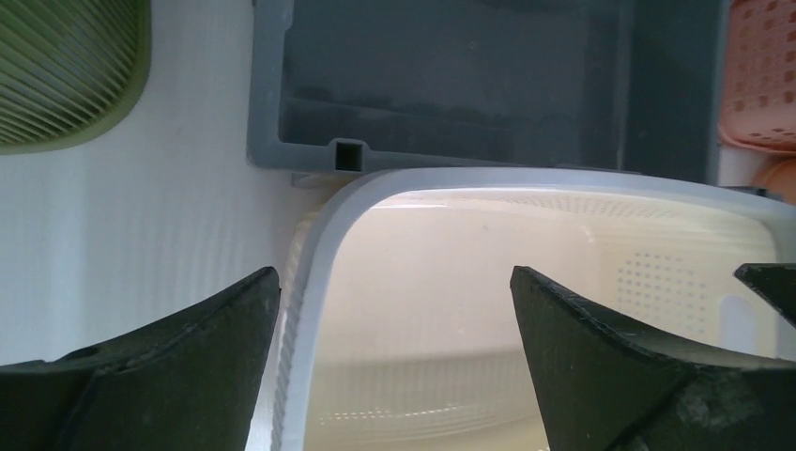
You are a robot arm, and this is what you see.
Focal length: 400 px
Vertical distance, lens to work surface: 346 mm
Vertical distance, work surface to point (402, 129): 0 mm
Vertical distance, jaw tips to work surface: 207 mm
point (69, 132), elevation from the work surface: 15 mm
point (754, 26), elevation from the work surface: 37 mm
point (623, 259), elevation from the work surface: 37 mm
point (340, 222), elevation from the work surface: 170 mm
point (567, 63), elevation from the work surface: 0 mm
